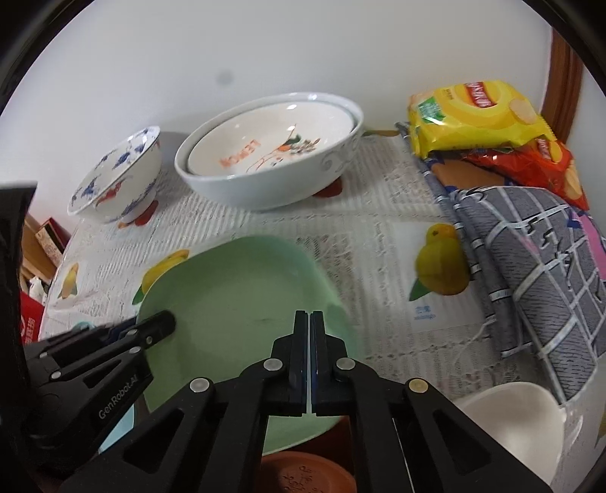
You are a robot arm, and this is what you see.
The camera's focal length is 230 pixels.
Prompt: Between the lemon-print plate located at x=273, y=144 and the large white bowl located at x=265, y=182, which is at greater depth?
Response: The lemon-print plate.

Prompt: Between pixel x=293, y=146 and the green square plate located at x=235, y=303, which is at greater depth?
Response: Pixel x=293, y=146.

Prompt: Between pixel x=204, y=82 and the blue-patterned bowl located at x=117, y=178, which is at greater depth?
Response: Pixel x=204, y=82.

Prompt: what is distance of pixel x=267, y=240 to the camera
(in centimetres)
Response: 17.5 cm.

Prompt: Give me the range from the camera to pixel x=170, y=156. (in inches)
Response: 12.8 in.

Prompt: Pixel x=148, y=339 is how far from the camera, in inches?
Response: 5.0 in.

